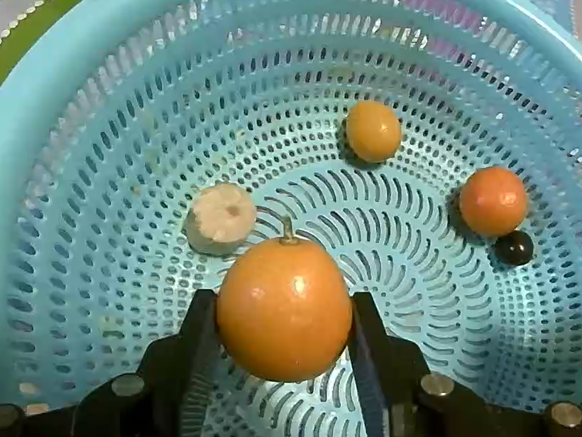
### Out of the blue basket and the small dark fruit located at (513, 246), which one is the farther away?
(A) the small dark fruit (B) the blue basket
(A) the small dark fruit

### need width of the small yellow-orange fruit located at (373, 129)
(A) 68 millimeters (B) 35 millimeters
(B) 35 millimeters

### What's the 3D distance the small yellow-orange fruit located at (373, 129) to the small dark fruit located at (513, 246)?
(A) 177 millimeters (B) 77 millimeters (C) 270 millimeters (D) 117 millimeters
(D) 117 millimeters

